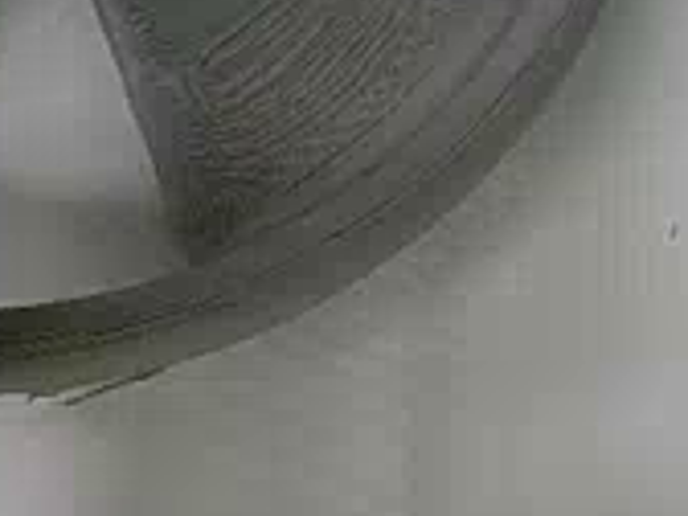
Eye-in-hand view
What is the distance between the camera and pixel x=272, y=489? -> 20.2 cm.
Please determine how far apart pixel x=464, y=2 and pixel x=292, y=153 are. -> 5.2 cm.
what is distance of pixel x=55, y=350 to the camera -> 16.0 cm.
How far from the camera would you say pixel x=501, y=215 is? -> 21.7 cm.
